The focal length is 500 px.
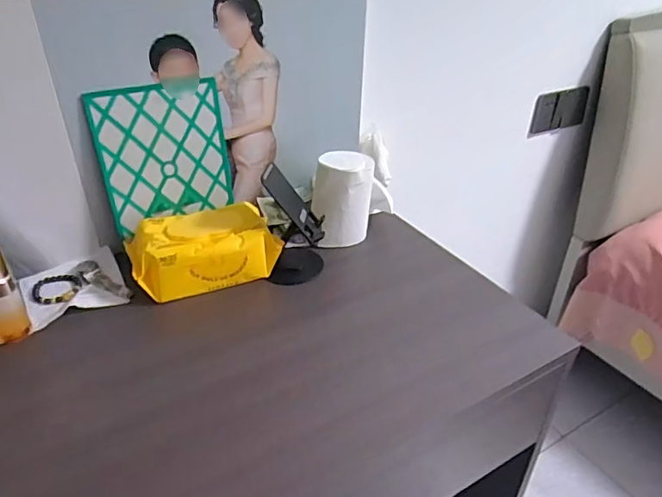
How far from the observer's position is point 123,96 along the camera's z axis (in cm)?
64.4

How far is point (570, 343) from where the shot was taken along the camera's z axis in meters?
0.60

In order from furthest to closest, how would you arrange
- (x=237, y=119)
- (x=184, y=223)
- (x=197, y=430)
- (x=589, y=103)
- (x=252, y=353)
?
(x=589, y=103)
(x=237, y=119)
(x=184, y=223)
(x=252, y=353)
(x=197, y=430)

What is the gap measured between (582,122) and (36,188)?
3.946 ft

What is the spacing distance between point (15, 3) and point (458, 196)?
1.27 meters

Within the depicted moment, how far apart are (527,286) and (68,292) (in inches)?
47.21

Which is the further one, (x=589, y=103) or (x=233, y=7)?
(x=589, y=103)

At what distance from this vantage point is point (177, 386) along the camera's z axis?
0.51 metres

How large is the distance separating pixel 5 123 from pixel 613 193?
1.27 metres

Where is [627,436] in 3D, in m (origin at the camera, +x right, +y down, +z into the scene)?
(0.815, 0.516, 1.388)

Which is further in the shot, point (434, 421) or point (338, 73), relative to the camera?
point (338, 73)

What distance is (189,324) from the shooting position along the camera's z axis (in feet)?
1.91

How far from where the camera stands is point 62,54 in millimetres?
593

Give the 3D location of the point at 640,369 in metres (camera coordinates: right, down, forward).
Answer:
(0.809, 0.317, 1.320)

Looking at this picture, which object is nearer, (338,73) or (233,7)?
(233,7)

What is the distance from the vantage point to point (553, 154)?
1302 millimetres

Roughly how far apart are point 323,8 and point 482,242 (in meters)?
0.98

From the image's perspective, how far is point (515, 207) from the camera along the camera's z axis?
1.43 meters

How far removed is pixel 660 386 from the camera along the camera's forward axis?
4.247 feet

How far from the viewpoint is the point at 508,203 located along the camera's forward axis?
144.4 cm

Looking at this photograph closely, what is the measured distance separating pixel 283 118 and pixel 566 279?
38.31 inches

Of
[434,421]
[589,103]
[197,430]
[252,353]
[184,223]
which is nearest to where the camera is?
[197,430]

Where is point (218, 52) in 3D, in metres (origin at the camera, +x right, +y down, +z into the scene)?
(-0.151, -0.263, 0.676)
